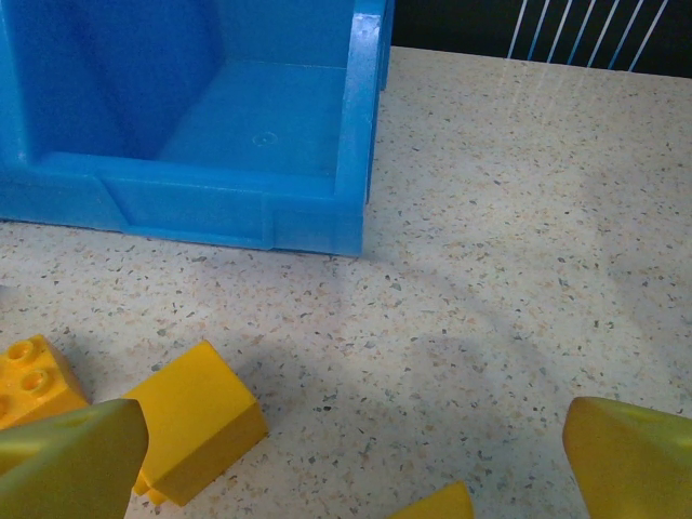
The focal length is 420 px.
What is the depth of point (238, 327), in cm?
19.2
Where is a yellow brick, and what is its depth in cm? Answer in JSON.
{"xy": [205, 421], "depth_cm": 13.3}
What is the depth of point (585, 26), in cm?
37.3
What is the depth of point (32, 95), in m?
0.171
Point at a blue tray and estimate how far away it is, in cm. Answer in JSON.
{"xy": [208, 121], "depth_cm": 29.5}
